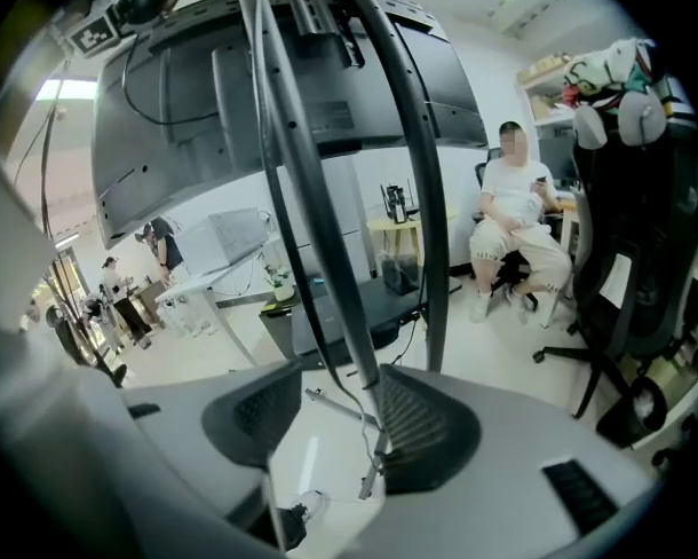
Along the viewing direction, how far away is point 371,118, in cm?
26.5 cm
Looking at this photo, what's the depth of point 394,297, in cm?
47.1 cm
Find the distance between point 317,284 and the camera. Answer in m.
1.024 m
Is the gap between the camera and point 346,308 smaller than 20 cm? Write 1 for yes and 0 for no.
0
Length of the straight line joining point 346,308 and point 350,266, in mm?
74 mm
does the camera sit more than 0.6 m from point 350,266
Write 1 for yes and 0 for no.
0
